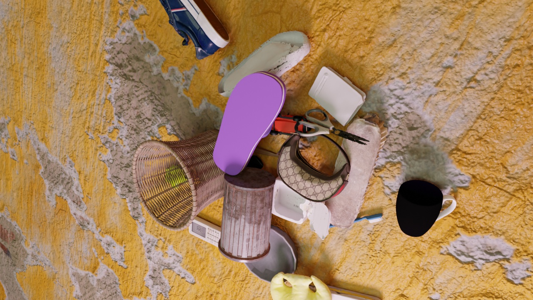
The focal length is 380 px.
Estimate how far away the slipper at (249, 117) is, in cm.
85.3
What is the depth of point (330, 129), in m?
0.796
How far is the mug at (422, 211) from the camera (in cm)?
78.7
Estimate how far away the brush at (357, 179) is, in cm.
84.3
